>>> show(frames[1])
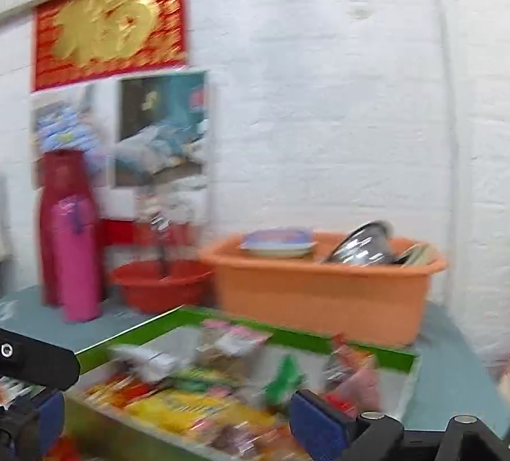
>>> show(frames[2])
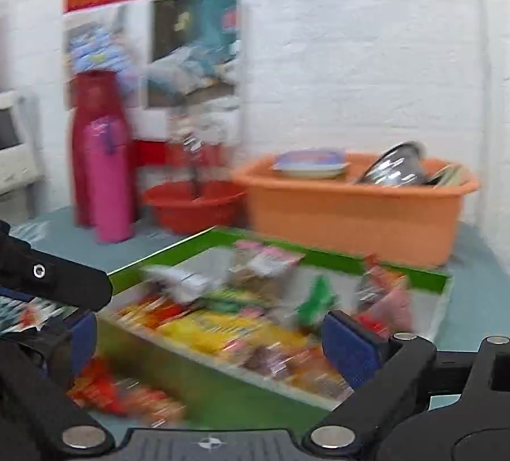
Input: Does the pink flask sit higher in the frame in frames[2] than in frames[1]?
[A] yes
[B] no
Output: A
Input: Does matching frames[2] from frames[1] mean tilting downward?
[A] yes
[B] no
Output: A
